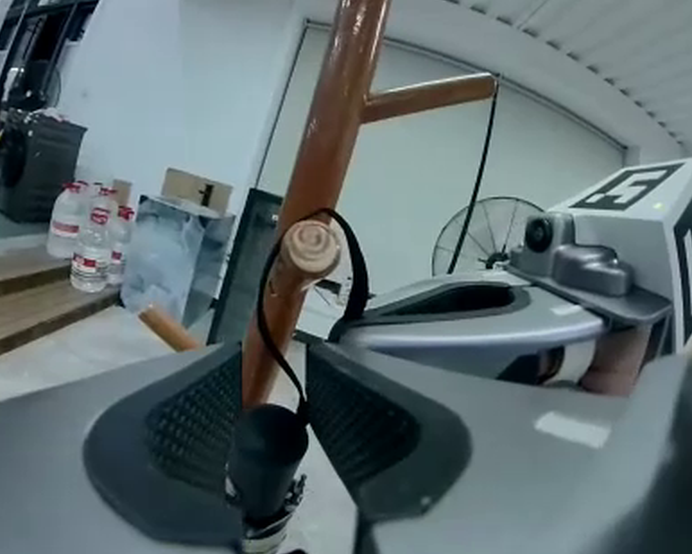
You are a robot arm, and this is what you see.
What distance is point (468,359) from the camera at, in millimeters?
101mm
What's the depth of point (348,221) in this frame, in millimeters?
2057mm
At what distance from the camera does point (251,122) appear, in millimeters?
1642mm
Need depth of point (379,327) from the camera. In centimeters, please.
11.2cm
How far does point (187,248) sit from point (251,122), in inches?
40.9in
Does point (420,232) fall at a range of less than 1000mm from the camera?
no
